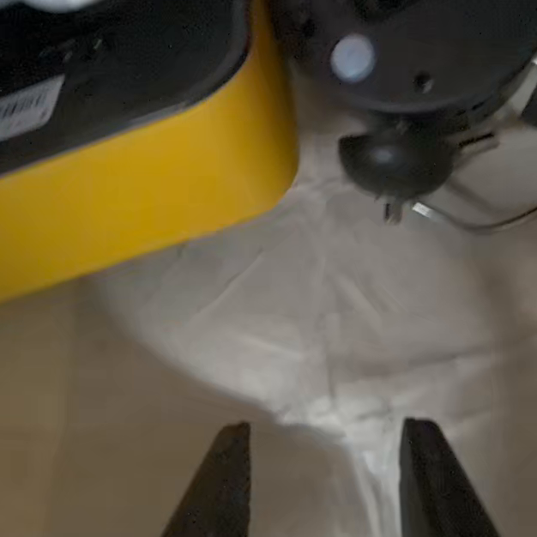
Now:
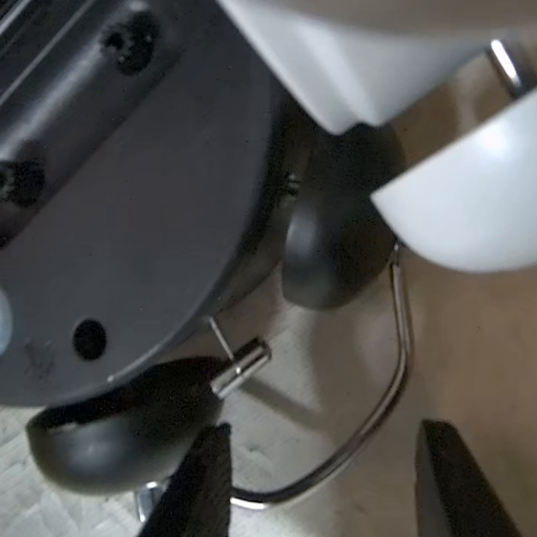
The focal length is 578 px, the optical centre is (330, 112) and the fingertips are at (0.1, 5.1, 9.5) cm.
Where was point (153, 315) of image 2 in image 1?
[464, 79]
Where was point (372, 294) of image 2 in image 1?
out of view
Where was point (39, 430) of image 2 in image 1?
[347, 142]
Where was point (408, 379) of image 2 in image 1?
out of view
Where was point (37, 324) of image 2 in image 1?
[390, 68]
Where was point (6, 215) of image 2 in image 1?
[376, 9]
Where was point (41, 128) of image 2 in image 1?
out of view
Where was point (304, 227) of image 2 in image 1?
out of view
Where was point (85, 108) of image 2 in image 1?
out of view
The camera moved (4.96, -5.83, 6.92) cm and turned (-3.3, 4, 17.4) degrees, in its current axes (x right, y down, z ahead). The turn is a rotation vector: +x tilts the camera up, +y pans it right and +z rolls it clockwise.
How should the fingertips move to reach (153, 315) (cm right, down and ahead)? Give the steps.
Match in image 1: (464, 79)
Lens distortion: small
Corrected for the turn = (464, 79) rotated by (3.3, -4, -17.4) degrees = (403, 14)
Disparity in y = 14 - 315 = -301 px
Pixels from centre = 14 - 112 = -98 px
Depth = (focal length · move down - pixels from centre · move ahead) / disparity = (578 · (-5.83) - (-98) · 6.92) / (-301) = (-3369.74 - (-678.16)) / (-301) = -2691.58 / (-301) = 8.9 cm
Right of the camera ≈ -2.7 cm
Down from the camera ≈ 2.9 cm
From the fingertips = (right, down, depth) - fingertips = (-2.7, 2.9, 8.9) - (0.1, 5.1, 9.5) = (-2.8, -2.2, -0.6) cm
Between the fingers? no
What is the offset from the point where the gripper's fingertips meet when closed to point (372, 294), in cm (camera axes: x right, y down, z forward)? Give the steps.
Match in image 1: out of view, so can't triangulate
Depth ≈ 13.2 cm
Right of the camera ≈ 1.0 cm
Down from the camera ≈ 3.9 cm
From the fingertips = (right, down, depth) - fingertips = (1.0, 3.9, 13.2) - (0.1, 5.1, 9.5) = (0.9, -1.2, 3.7) cm
Between the fingers? no
